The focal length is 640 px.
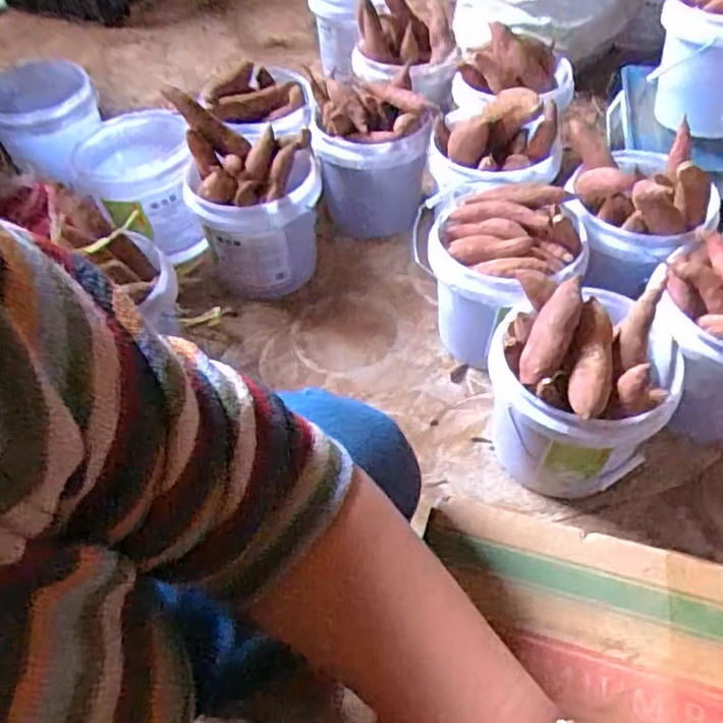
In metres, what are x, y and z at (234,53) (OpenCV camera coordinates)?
(-0.357, -0.867, 1.797)

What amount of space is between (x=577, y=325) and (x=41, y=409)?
612 mm

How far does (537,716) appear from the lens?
0.288 meters

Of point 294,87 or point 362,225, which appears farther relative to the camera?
point 362,225

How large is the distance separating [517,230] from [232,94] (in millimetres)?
669

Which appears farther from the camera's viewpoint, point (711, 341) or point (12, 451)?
point (711, 341)

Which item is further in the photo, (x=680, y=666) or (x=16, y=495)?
(x=680, y=666)

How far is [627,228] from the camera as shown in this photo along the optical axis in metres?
0.865

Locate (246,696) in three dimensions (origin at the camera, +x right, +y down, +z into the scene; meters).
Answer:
(-0.126, 0.367, 0.700)

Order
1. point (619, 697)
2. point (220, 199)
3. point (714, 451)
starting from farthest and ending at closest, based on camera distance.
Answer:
point (220, 199) > point (714, 451) > point (619, 697)

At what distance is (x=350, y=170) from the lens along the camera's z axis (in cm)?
111.6

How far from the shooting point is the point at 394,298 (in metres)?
1.098

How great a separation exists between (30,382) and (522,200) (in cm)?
81.0

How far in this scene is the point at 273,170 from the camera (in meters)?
1.018

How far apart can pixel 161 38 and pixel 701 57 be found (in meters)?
1.485

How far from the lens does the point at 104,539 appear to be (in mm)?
240

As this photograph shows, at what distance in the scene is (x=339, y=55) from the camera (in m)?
1.523

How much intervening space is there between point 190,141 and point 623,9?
0.991 metres

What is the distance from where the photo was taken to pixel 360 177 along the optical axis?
1133mm

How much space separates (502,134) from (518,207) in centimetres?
23.8

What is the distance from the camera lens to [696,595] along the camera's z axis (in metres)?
0.434

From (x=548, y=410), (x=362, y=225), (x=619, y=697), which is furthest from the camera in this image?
(x=362, y=225)

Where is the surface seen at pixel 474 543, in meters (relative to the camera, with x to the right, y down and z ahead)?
(0.082, 0.132, 0.464)
